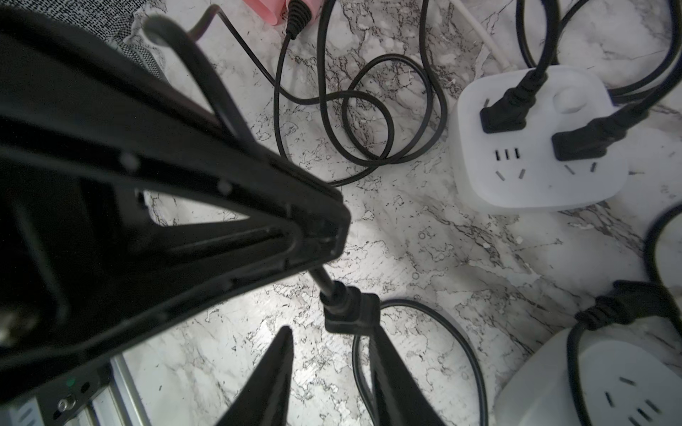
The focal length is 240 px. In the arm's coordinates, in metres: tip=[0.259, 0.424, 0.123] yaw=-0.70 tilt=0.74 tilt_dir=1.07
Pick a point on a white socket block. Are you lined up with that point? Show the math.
White socket block: pixel (512, 178)
Where the gripper would land if lowered straight down: (357, 308)
Error right in the picture ≈ 0.113 m
Error up in the picture ≈ 0.086 m
Picture right, in the arm's axes = (cos(yaw), sin(yaw)) = (cos(-0.70), sin(-0.70)) = (0.765, -0.644)
Picture up, in the arm's axes = (-sin(yaw), cos(yaw)) = (0.644, 0.765)
Move = error right × picture right + error up × picture up = 0.113 × (0.765, -0.644) + 0.086 × (0.644, 0.765) = (0.142, -0.007) m
Target = tip + move = (0.259, 0.424) + (0.142, -0.007) = (0.401, 0.417) m
Length of the move = √(0.142² + (-0.007)²) = 0.142 m
Lined up (within 0.02 m)? 0.142 ≥ 0.02, so no
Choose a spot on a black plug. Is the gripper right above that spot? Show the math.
Black plug: pixel (503, 117)
Where the gripper would land if lowered straight down: (357, 308)
Error right in the picture ≈ 0.106 m
Error up in the picture ≈ 0.121 m
Picture right, in the arm's axes = (cos(yaw), sin(yaw)) = (cos(-0.70), sin(-0.70)) = (0.765, -0.644)
Picture up, in the arm's axes = (-sin(yaw), cos(yaw)) = (0.644, 0.765)
Move = error right × picture right + error up × picture up = 0.106 × (0.765, -0.644) + 0.121 × (0.644, 0.765) = (0.159, 0.024) m
Target = tip + move = (0.259, 0.424) + (0.159, 0.024) = (0.418, 0.448) m
Length of the move = √(0.159² + 0.024²) = 0.161 m
Lined up (within 0.02 m)? 0.161 ≥ 0.02, so no
